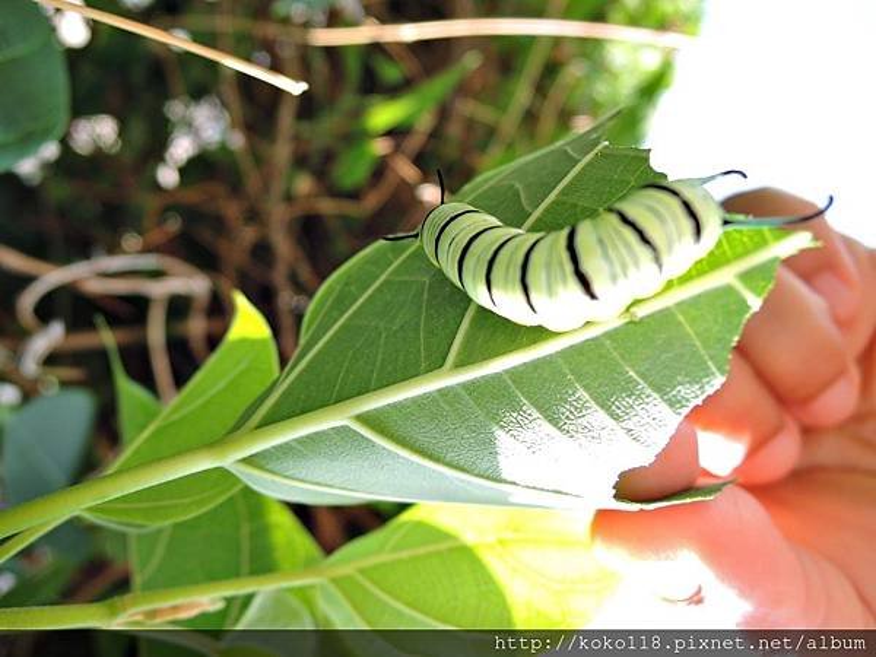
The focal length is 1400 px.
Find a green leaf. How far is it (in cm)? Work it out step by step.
Position in the image: (494, 371)
Endpoints: (231, 467), (805, 244)
Span in pixels = √((805 - 231)² + (467 - 244)²) = 616 px
Real span ≈ 8.8 cm
Distance from the camera = focal length · real span / span in pixels = 1400 · 8.8 / 616 = 20.0 cm
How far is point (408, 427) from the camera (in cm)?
20.4
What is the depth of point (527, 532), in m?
0.251
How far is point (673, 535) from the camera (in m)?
0.218
